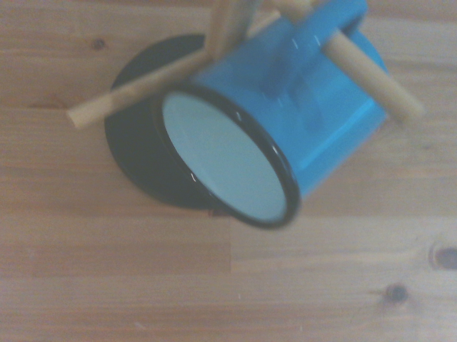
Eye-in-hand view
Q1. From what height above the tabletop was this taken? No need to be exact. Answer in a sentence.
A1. It's 35 centimeters up.

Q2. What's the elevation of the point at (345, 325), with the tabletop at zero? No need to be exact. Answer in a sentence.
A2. Its height is 0 centimeters.

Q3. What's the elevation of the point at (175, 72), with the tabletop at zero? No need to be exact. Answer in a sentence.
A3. Its height is 14 centimeters.

